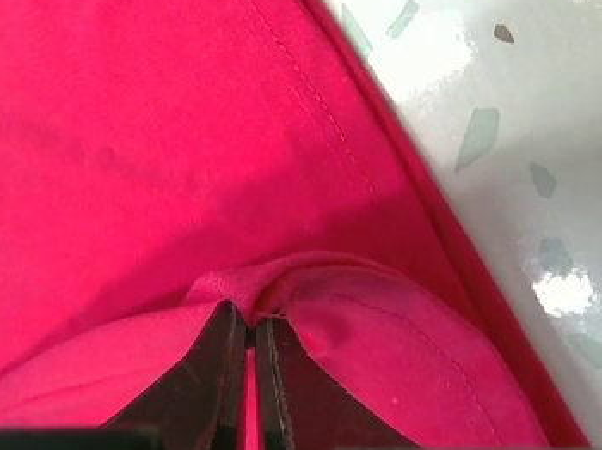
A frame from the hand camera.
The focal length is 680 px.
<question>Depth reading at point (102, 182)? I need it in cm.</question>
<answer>24.3 cm.</answer>
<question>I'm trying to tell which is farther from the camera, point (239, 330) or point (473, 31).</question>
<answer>Point (473, 31).</answer>
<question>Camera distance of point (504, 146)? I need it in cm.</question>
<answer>16.5 cm.</answer>
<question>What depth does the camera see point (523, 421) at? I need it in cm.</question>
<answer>17.8 cm.</answer>
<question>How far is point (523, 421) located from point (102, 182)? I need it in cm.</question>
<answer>16.0 cm.</answer>
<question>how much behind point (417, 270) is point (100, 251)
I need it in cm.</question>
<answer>7.4 cm.</answer>
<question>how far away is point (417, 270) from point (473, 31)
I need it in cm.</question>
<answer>6.3 cm.</answer>
